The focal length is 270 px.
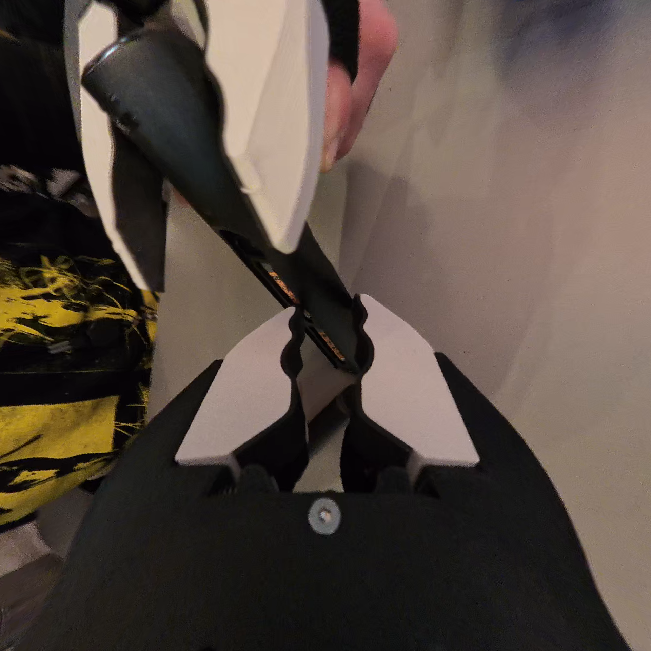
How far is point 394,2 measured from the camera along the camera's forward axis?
0.673 feet

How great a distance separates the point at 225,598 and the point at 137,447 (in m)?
0.040

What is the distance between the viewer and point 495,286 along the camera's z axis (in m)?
0.161

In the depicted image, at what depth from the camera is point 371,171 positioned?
0.667ft

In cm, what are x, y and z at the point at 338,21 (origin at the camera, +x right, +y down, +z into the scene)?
(0.4, -8.5, 7.6)

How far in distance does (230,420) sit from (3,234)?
1.068 feet

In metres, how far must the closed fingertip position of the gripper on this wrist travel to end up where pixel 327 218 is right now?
0.106

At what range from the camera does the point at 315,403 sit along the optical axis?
0.685ft

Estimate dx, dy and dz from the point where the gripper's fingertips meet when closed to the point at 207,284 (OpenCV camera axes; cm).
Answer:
(-11.9, -3.3, 13.1)

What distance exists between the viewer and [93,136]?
0.088 metres

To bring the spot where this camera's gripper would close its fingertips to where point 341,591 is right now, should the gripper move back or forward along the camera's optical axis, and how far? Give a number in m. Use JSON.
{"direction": "back", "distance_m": 0.103}

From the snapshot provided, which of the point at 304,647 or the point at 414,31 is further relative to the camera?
the point at 414,31

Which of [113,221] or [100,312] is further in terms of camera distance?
[100,312]

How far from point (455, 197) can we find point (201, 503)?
200mm

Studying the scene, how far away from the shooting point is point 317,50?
62mm

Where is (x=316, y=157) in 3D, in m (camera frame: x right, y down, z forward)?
(-0.002, -0.041, 0.067)

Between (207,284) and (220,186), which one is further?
(207,284)

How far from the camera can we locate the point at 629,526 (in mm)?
127

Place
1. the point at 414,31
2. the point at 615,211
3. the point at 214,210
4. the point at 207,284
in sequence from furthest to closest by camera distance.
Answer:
the point at 207,284 → the point at 414,31 → the point at 615,211 → the point at 214,210

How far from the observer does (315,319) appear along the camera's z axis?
0.134 m

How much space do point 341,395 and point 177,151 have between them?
0.166 m

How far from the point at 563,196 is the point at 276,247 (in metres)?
0.173

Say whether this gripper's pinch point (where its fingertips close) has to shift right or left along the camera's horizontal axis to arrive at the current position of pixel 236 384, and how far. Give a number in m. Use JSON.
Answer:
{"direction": "left", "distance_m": 0.027}

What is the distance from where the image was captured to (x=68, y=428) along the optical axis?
0.888 feet

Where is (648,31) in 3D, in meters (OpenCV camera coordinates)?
(0.165, -0.150, 0.139)

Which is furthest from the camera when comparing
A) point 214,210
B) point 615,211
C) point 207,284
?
point 207,284

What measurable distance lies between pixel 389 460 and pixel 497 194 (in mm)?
172
